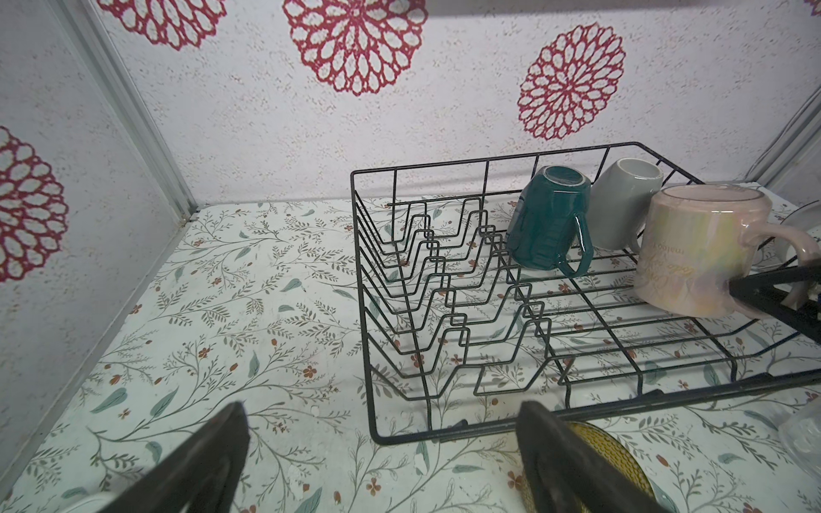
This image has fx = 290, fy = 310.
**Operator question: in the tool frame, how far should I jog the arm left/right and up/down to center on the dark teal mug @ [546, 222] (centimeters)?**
Right: 19.2 centimeters, then down: 3.9 centimeters.

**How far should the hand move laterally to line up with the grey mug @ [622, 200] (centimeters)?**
Right: 29.8 centimeters.

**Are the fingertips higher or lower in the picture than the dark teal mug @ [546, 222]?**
Lower.

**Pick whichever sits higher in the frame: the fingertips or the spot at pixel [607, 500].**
The fingertips.

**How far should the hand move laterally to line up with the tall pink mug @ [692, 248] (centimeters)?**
Right: 30.5 centimeters.

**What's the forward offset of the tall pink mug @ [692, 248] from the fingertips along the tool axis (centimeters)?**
19.8 centimeters.

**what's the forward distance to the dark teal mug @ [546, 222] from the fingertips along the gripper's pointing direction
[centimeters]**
26.9 centimeters.

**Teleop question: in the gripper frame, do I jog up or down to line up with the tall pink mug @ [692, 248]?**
Down.

